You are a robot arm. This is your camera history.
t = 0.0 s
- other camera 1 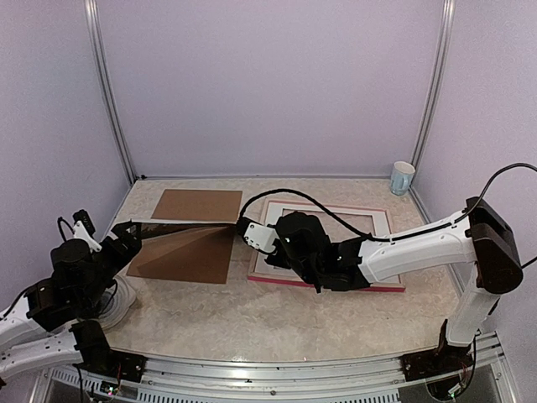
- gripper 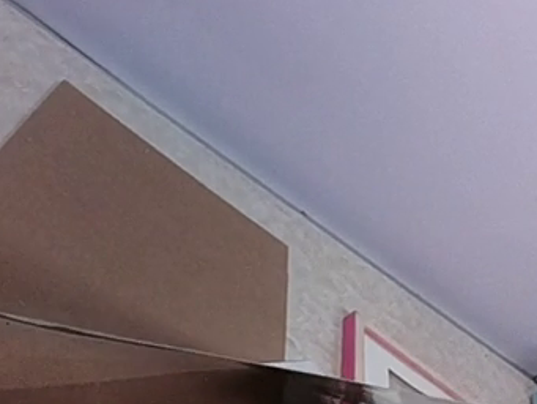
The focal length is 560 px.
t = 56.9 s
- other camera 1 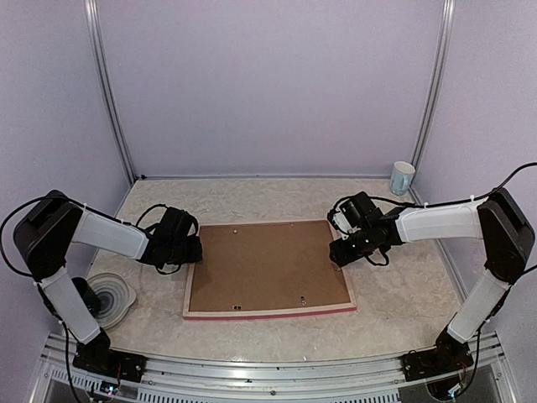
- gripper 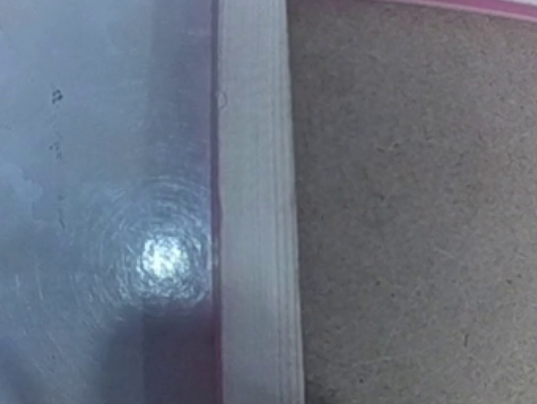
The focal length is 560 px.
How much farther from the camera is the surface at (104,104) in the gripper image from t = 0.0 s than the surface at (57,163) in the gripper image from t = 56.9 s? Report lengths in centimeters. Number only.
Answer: 43.8
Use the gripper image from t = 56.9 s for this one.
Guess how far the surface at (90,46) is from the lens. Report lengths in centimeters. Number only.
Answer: 12.1
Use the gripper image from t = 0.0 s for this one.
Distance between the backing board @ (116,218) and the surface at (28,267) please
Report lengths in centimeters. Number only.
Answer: 10.9
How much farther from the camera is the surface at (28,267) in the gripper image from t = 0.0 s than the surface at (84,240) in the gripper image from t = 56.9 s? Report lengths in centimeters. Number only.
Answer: 25.1
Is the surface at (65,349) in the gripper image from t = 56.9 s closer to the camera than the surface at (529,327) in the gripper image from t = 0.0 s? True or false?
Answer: True.
